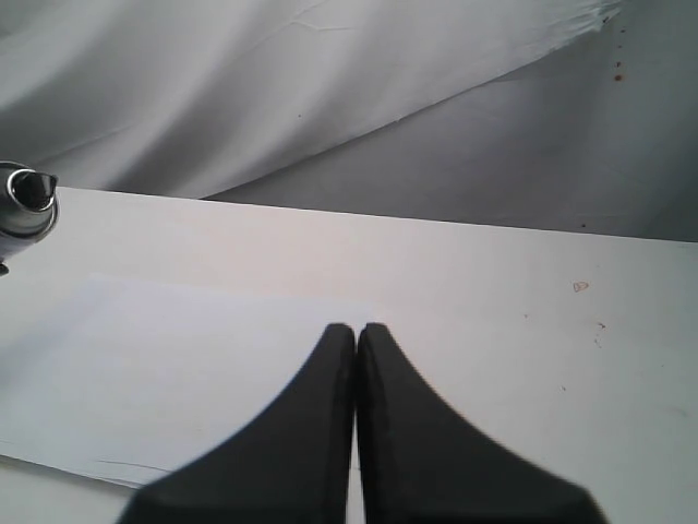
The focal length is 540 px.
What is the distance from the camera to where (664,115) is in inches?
30.06

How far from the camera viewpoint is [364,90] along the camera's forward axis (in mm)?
890

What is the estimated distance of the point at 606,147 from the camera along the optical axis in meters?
0.81

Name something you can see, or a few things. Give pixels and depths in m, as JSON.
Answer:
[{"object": "spray can", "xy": [25, 200], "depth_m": 0.367}, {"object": "paper", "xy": [164, 361], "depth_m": 0.450}]

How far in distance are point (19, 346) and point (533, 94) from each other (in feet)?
2.39

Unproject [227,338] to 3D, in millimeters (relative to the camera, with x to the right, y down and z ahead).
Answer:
(-106, 88, 474)

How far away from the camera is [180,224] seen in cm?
71.0

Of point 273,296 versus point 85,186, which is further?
point 85,186

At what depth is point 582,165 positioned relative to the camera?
2.745ft

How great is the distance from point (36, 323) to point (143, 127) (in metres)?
0.63

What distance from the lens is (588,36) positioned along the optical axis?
75.1cm

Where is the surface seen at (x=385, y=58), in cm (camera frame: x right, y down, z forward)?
(6.0, -28.7, 85.6)

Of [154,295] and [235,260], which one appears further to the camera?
[235,260]

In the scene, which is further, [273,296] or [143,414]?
[273,296]

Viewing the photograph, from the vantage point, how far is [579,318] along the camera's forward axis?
1.567 feet

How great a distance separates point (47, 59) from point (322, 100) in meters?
0.56

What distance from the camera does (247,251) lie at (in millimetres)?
630

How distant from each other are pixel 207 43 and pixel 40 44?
36.3cm
